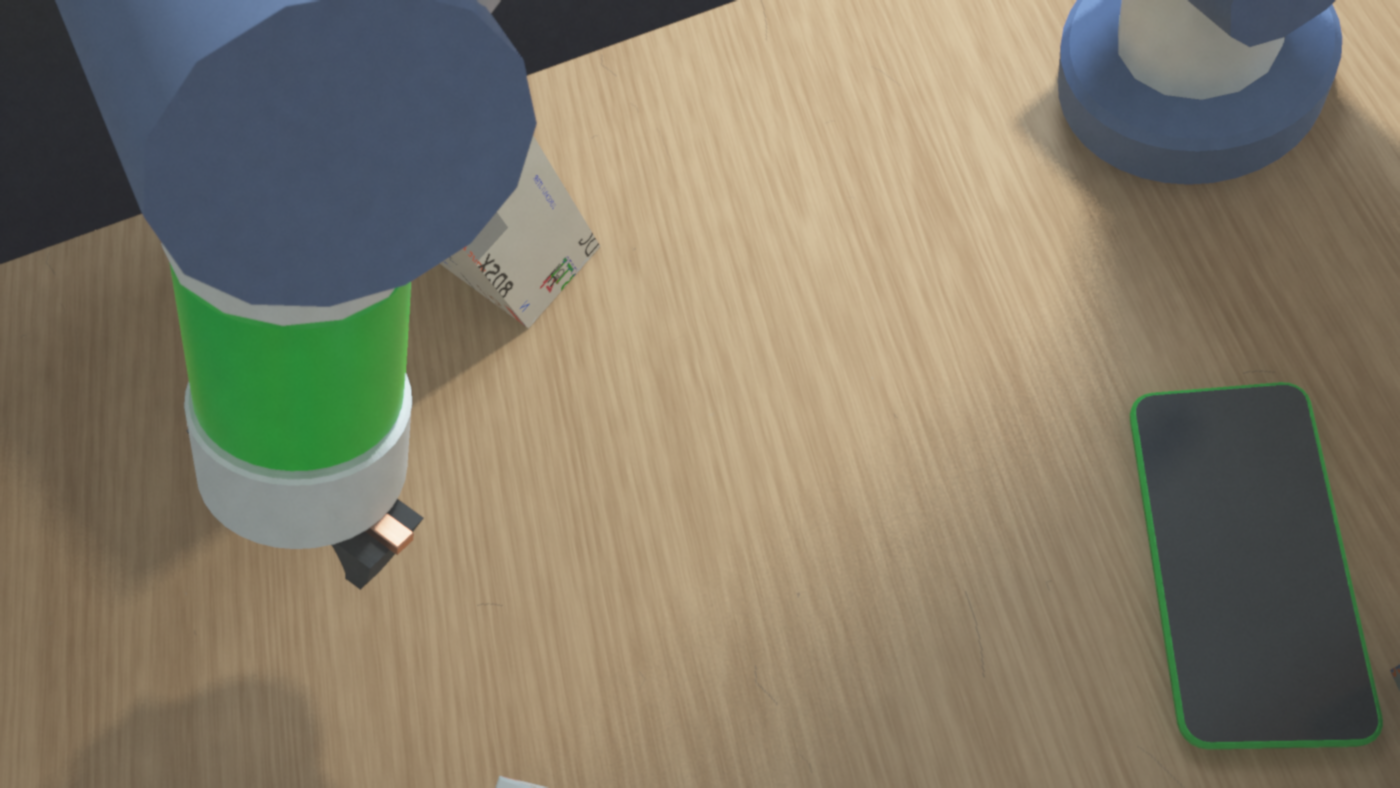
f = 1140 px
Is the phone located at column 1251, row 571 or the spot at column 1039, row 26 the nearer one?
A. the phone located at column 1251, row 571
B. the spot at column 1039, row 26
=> A.
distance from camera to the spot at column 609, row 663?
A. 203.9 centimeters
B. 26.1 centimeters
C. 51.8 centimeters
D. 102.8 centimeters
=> C.
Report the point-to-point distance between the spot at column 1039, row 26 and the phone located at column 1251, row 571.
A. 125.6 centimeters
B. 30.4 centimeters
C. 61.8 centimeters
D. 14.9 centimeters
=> B.
